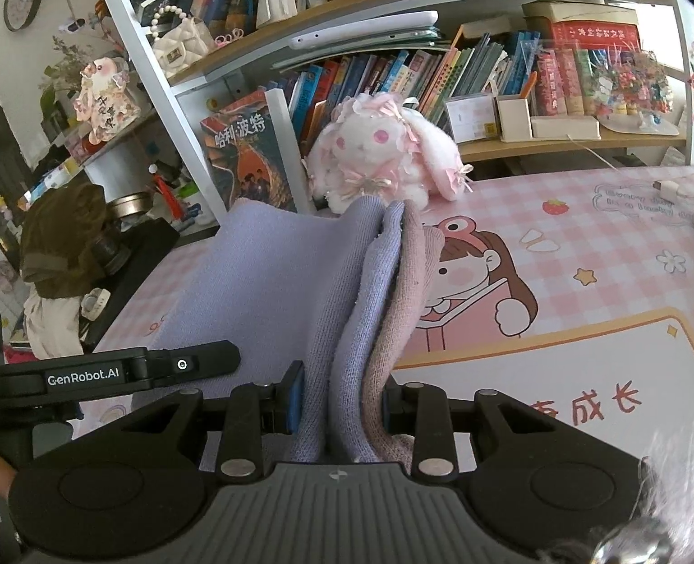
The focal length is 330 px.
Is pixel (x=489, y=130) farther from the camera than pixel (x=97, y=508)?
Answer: yes
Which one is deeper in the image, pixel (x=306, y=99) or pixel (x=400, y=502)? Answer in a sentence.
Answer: Pixel (x=306, y=99) is the more distant one.
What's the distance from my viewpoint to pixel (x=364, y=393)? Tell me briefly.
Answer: Roughly 0.108 metres.
